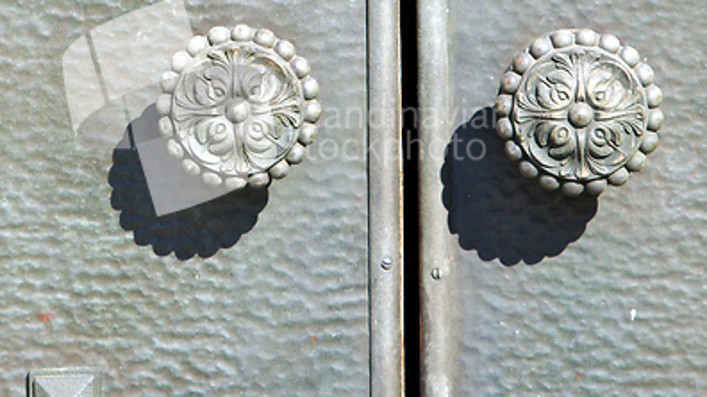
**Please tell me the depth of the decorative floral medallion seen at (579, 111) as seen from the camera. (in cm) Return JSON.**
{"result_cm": 80}

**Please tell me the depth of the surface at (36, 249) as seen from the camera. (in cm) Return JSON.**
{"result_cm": 86}

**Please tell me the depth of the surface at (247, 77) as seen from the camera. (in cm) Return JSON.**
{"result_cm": 81}

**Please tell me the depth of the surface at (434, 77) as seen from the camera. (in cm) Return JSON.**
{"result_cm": 86}

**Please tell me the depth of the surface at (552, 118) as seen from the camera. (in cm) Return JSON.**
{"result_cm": 81}

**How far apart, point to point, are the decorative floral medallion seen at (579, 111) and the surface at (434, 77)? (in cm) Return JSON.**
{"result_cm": 10}

